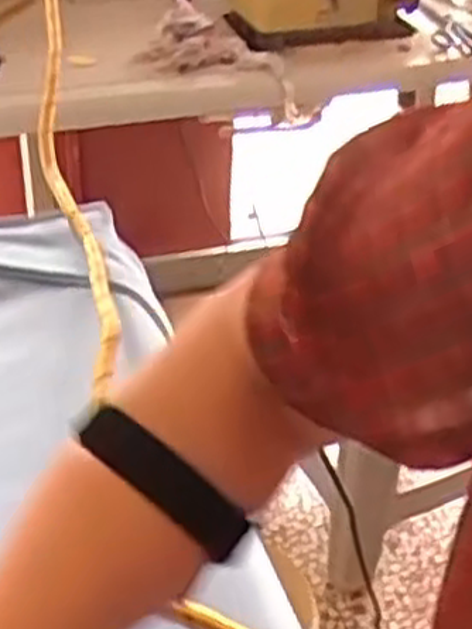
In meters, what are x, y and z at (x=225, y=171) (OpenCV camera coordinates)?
(-0.024, -0.339, 2.268)

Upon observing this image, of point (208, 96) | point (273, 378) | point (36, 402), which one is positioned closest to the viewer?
point (273, 378)

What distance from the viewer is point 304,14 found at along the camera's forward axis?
1.60 m

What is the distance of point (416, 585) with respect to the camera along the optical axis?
1.65 m

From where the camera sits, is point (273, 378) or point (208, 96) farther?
point (208, 96)

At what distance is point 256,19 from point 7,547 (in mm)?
1410

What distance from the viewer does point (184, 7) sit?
1647 mm

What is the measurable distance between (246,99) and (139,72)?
0.628ft

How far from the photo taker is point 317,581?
5.329 feet

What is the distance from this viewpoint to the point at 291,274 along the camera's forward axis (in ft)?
1.15

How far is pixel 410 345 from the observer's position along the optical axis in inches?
12.69

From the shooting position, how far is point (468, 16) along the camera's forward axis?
1.82 meters

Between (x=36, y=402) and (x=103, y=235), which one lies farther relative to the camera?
(x=103, y=235)

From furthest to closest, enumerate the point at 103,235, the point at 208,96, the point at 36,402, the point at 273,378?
the point at 208,96
the point at 103,235
the point at 36,402
the point at 273,378

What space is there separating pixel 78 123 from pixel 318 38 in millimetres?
444

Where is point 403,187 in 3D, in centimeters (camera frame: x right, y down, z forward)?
(5.8, -4.4, 32.5)

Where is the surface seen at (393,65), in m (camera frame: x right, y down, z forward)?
(0.282, -0.446, 1.686)

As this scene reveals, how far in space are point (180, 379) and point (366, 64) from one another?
4.510 ft

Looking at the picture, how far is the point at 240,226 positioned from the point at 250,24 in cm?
67.7

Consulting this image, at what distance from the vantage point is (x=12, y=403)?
0.77 m

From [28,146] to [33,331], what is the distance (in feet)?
2.16

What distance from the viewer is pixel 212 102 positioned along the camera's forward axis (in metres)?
1.55
